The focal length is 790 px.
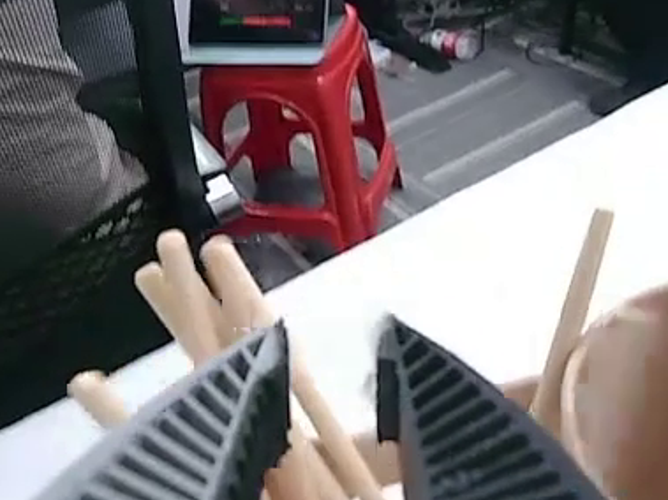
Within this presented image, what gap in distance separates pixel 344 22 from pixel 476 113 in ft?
1.934

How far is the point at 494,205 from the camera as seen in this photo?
1.598 ft

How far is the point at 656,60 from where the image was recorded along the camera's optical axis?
5.540 ft

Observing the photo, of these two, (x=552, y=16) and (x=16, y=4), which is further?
(x=552, y=16)

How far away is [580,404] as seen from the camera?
17.6cm

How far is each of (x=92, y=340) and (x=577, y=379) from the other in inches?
23.68

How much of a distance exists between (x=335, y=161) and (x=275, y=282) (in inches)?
10.14

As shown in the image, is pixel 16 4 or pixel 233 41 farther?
pixel 233 41

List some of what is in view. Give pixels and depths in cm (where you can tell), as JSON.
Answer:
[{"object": "lone chopstick", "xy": [584, 284], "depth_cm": 17.6}, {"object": "standing chopsticks", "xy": [205, 284]}]

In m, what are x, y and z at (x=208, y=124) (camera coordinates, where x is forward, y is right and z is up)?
(1.413, -0.224, 0.226)

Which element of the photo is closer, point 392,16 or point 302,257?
point 302,257

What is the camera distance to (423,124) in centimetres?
187.4

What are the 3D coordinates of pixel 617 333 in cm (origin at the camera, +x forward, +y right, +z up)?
(17.8, 6.3, -1.8)

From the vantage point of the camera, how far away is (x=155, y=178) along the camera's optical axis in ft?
2.234

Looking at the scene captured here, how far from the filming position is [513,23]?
2191mm

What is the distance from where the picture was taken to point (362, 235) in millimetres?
1465

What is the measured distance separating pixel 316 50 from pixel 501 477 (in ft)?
4.147

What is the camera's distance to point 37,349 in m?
0.676
